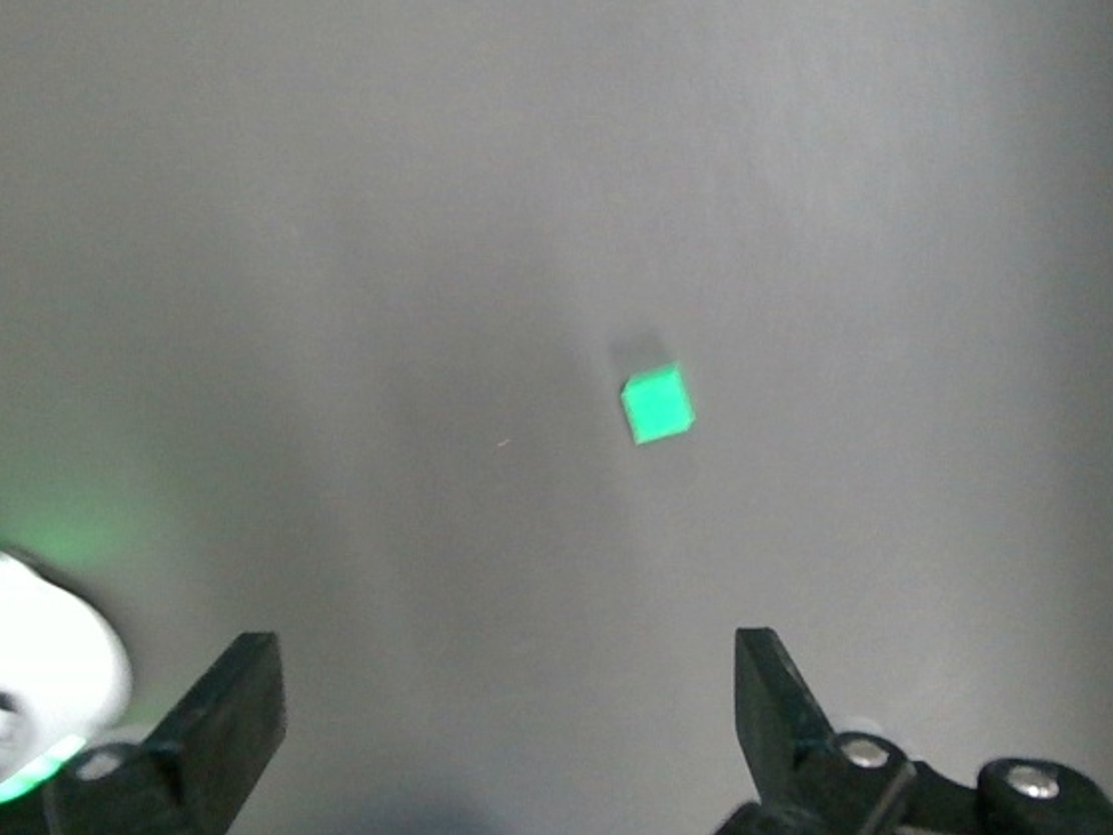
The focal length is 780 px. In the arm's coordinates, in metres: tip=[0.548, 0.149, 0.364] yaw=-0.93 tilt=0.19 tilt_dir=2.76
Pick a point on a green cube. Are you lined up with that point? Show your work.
Green cube: pixel (658, 404)
Where the gripper would land: (629, 384)
Offset right in the image: about 0.019 m
Offset up in the image: about -0.012 m
Image right, in the arm's axes = (cos(yaw), sin(yaw)) = (cos(-0.93), sin(-0.93)) = (0.598, -0.802)
Image up, in the arm's axes = (-sin(yaw), cos(yaw)) = (0.802, 0.598)
Move = offset right * image right + offset up * image up = 0.019 * (0.598, -0.802) + (-0.012) * (0.802, 0.598) = (0.002, -0.022) m
Target = tip + move = (0.548, 0.149) + (0.002, -0.022) = (0.550, 0.127) m
Distance to move = sqrt(0.002^2 + (-0.022)^2) = 0.022 m
Lined up (within 0.02 m)? 0.022 >= 0.02, so no
